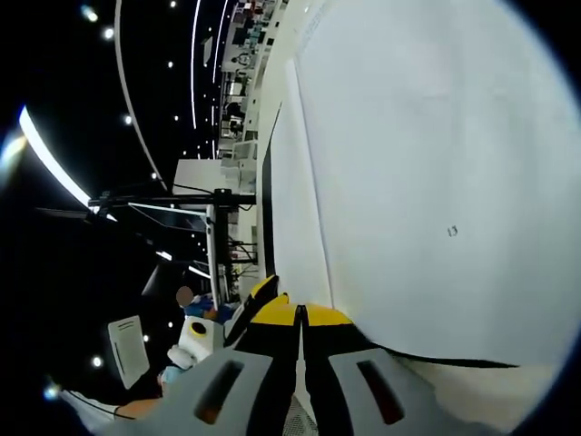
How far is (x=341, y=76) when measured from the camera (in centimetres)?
8.5

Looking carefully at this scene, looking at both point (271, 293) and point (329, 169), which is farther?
point (271, 293)

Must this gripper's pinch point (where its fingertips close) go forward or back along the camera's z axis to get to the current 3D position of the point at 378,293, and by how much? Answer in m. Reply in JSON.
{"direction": "back", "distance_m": 0.059}

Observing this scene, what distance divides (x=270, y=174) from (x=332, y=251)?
260mm

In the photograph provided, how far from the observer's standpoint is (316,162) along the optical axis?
0.124m

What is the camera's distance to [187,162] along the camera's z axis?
161.92 inches

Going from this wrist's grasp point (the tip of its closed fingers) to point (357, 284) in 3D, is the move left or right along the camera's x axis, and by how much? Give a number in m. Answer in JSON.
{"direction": "right", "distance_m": 0.023}

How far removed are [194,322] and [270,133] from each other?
1.259 ft

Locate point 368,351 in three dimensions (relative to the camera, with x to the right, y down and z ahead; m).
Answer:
(0.028, 0.052, 0.060)

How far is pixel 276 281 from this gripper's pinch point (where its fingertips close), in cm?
14.8

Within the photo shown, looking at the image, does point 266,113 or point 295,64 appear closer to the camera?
point 295,64

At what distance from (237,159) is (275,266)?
10.939 ft

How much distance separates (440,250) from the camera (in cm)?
3.9

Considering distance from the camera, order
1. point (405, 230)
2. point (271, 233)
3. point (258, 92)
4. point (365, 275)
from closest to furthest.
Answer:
point (405, 230) → point (365, 275) → point (271, 233) → point (258, 92)

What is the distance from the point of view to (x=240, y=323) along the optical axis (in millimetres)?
247

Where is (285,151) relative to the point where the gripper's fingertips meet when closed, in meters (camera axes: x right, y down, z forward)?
(-0.020, -0.150, 0.101)

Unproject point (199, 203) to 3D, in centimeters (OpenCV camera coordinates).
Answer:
(-29.6, -5.5, 52.0)

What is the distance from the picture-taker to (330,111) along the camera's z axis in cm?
10.0

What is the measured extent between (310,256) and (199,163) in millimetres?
4921

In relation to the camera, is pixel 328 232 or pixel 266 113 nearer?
pixel 328 232

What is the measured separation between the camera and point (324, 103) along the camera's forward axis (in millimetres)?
109

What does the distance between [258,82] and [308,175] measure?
2651mm

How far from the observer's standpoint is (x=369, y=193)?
0.237 ft

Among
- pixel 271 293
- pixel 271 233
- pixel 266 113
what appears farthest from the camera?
pixel 266 113

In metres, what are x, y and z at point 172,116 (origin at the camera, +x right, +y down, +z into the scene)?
(-3.068, -2.591, 3.427)

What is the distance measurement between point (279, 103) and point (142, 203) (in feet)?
1.390

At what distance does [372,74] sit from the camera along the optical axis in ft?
0.200
